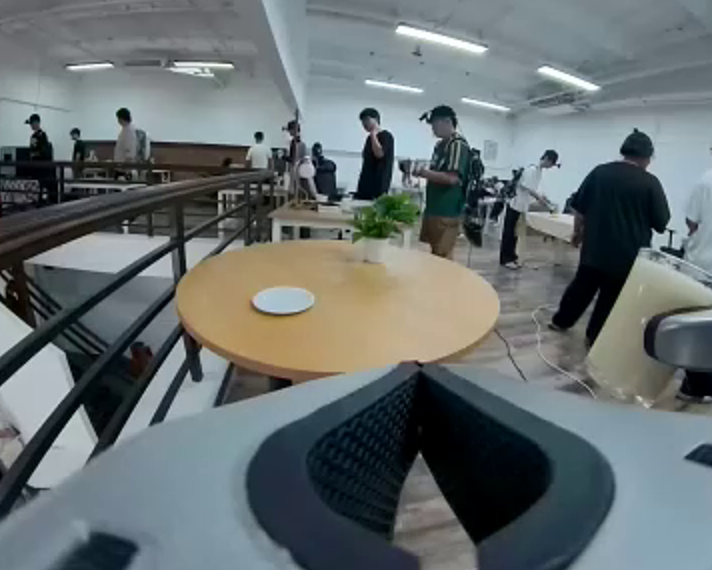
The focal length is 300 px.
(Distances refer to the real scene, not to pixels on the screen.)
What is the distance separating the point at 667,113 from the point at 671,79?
638mm

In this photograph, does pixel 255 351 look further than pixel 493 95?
No

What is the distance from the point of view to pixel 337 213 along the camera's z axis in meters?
2.173

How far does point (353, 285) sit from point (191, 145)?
650.0 centimetres

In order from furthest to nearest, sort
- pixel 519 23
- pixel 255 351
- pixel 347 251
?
pixel 519 23 > pixel 347 251 > pixel 255 351

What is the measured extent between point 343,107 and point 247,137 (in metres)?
2.139

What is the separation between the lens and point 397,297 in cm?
87.4

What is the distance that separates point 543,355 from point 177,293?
6.885 feet

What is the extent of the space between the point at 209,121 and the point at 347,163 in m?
3.077

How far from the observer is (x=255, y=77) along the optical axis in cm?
543.3

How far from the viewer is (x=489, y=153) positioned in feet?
18.947

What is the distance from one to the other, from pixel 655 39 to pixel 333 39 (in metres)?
5.321

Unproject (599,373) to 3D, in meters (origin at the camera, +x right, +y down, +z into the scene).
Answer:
(0.128, 0.055, 0.134)

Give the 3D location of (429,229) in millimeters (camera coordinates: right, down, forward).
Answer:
(532, -406, 2153)

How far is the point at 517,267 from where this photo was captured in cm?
369.0

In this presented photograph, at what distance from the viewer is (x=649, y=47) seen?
2.288 m

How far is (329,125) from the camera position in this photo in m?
5.829

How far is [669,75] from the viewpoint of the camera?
236.6 centimetres

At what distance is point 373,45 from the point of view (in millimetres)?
4300

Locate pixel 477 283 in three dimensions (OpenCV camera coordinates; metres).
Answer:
(0.415, 0.003, 0.999)

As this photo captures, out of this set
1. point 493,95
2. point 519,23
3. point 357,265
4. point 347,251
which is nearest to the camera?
point 357,265

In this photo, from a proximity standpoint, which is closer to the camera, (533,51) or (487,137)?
(533,51)

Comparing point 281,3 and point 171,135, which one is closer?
point 281,3
